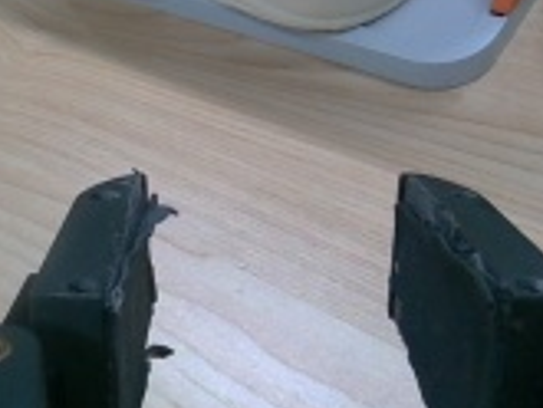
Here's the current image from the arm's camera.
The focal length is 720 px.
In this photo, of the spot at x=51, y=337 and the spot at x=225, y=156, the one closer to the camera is the spot at x=51, y=337.
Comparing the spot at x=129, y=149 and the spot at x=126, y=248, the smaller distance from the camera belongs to the spot at x=126, y=248.
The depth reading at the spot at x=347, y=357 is 0.203 meters.
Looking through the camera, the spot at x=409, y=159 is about 0.239 meters away.
